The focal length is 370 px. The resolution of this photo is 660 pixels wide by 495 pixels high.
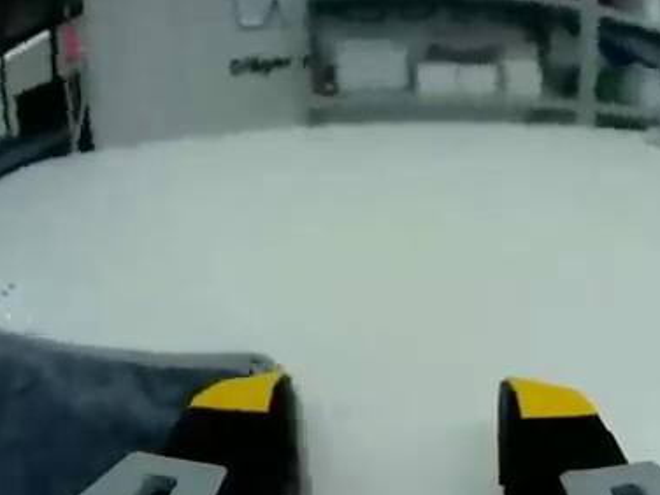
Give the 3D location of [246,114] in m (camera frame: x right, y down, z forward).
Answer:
(-0.573, -0.860, 2.323)

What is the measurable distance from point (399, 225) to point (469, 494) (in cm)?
21.2

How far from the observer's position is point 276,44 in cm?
210.9

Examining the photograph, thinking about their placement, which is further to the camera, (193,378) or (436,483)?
(193,378)

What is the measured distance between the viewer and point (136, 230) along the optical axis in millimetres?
317

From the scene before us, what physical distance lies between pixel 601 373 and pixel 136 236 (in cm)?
35.2

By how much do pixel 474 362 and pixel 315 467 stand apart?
0.084m

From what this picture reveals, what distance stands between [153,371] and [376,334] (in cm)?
11.0

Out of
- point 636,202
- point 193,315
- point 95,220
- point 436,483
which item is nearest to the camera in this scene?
point 436,483

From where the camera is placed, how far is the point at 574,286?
187 mm

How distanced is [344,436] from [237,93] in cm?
246.6

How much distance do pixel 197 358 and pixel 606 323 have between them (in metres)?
0.208

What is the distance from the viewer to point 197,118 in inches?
91.91

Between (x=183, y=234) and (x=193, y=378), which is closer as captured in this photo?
(x=193, y=378)

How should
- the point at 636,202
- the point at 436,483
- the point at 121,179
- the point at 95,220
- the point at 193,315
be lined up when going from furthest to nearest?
the point at 121,179 → the point at 95,220 → the point at 636,202 → the point at 193,315 → the point at 436,483

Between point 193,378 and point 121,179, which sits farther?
point 121,179

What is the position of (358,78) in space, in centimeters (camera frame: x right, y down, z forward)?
(13.8, -90.3, 184.4)

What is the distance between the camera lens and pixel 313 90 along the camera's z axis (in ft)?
7.003

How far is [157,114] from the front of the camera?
7.556 feet

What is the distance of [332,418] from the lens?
136 millimetres

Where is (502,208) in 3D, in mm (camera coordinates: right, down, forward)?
(151, -33, 300)

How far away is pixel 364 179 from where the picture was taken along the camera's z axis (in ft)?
1.280

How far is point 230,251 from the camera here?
268 mm
